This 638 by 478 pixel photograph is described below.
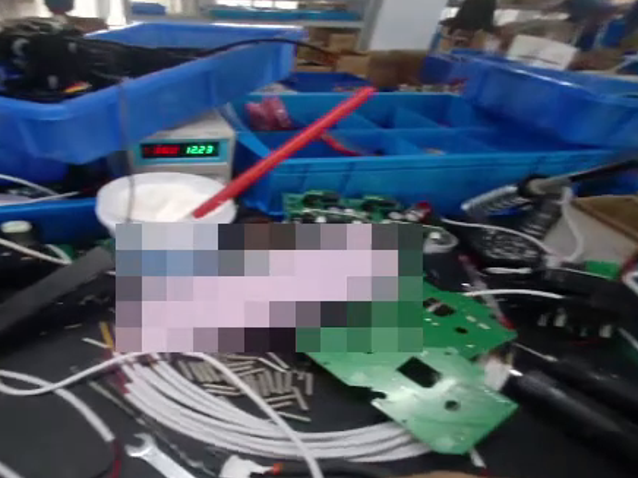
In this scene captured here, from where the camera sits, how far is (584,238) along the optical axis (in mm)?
600

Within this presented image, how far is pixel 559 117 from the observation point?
0.689 m

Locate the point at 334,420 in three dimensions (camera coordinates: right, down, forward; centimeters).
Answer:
(0.9, 17.8, 34.0)

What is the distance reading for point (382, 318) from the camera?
0.368 meters

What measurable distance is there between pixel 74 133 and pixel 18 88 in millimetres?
154

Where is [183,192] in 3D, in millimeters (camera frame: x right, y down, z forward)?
(-144, -66, 468)

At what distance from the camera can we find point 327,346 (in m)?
0.362

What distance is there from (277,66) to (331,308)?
44.3cm

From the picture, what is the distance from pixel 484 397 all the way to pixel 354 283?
5.30 inches

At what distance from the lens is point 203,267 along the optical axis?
1.704 feet

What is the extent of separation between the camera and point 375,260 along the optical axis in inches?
14.82

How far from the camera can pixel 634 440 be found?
36.3 centimetres

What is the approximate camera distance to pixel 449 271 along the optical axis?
564 mm

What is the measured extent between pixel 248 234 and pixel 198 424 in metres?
0.288

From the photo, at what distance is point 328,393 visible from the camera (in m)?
0.359

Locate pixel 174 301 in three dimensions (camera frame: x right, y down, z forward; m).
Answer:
(-0.118, 0.068, 0.355)
